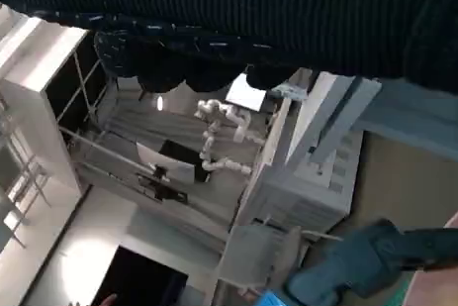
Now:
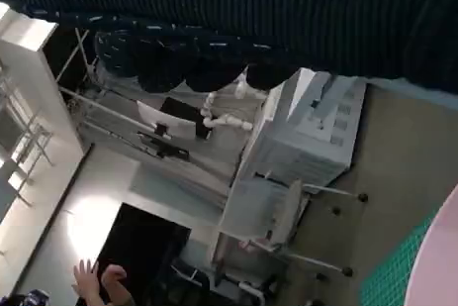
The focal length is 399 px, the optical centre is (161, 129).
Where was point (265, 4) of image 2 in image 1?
on the gripper
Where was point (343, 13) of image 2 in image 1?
on the gripper
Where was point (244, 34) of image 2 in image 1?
on the gripper
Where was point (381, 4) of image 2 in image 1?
on the gripper
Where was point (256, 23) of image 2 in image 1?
on the gripper
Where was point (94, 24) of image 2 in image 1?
on the gripper
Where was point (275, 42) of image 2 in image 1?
on the gripper
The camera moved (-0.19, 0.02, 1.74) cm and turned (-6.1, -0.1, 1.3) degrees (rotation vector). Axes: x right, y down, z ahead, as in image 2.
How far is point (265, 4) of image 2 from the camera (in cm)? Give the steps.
Match in image 1: it moves with the camera, so can't triangulate
Depth by eye ≈ 7.1 cm
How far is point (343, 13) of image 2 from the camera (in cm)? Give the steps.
Match in image 1: it moves with the camera, so can't triangulate
Depth by eye ≈ 6.7 cm
